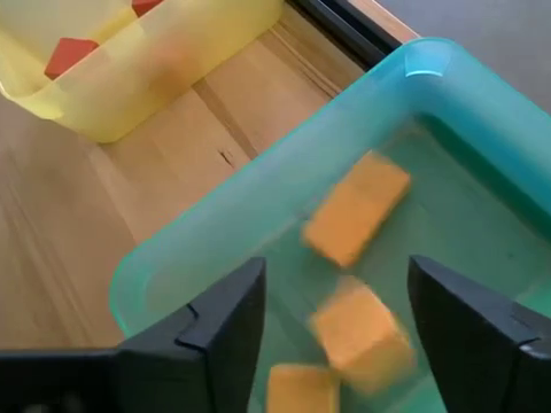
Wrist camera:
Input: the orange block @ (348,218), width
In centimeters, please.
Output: 3.2 centimeters
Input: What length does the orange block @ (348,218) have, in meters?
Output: 0.064 meters
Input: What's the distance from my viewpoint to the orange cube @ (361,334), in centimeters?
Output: 16.1 centimeters
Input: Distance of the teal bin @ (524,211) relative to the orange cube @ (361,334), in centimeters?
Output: 11.1 centimeters
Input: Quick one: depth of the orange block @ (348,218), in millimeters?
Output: 200 millimeters
